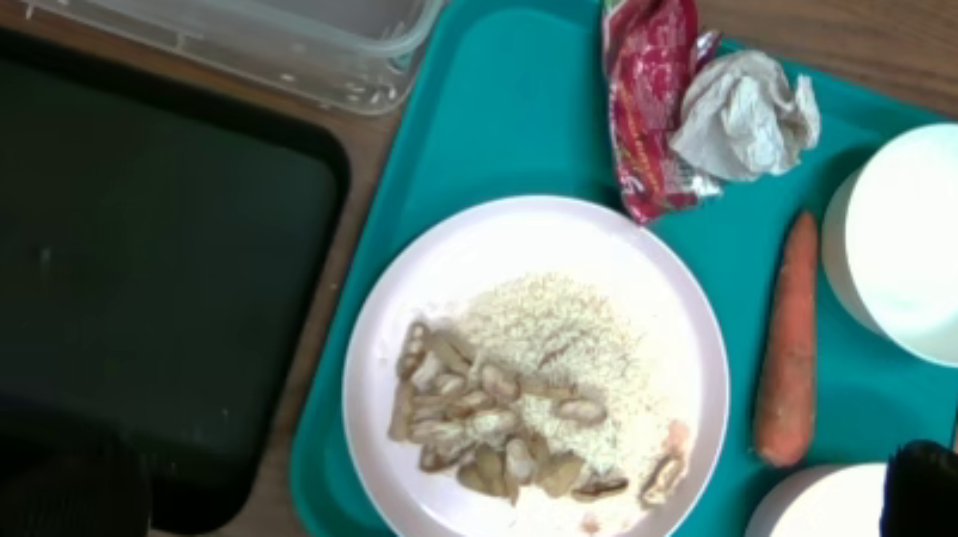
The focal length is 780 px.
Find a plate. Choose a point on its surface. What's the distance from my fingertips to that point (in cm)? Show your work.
Where the fingertips would meet: pixel (511, 472), depth ≈ 9.5 cm
Plate: pixel (519, 235), depth ≈ 38.3 cm
Forward = object depth - fingertip depth = 38.3 - 9.5 = 28.8 cm
Right of the fingertips ≈ 0.1 cm
Down from the fingertips ≈ -1.6 cm
Total distance = sqrt(forward^2 + right^2 + down^2) = sqrt(28.8^2 + 0.1^2 + (-1.6)^2) = 28.8 cm
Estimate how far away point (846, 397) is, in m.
0.411
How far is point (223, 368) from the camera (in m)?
0.373
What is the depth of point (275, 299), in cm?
38.0
